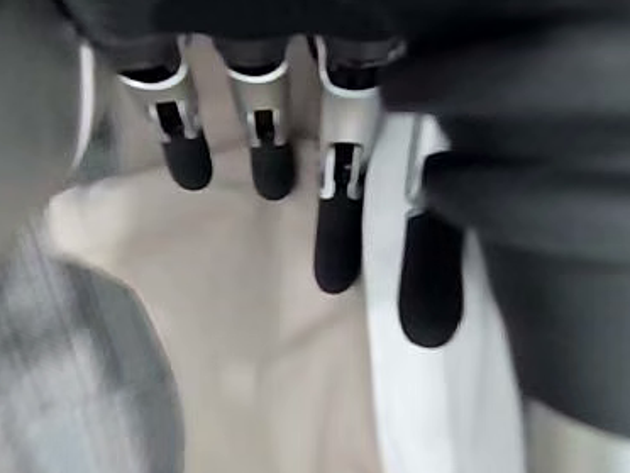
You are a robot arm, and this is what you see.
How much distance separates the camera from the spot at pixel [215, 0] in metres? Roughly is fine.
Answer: 0.08 m
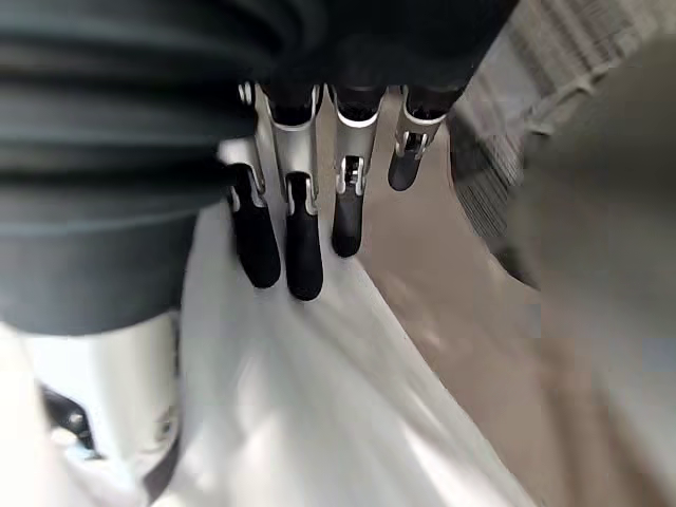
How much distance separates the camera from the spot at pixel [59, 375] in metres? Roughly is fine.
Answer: 0.06 m
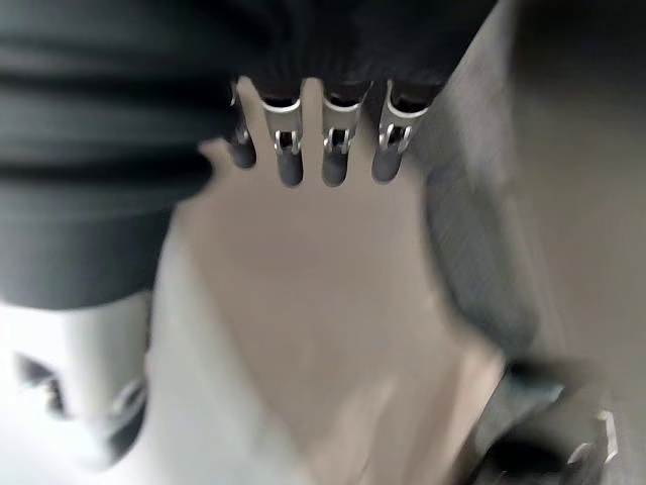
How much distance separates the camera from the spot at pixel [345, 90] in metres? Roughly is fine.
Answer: 0.11 m
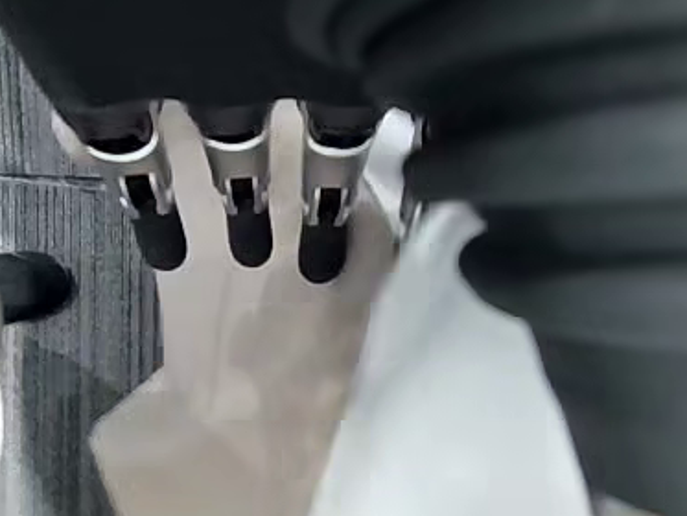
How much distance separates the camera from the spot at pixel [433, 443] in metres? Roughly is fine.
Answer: 0.15 m
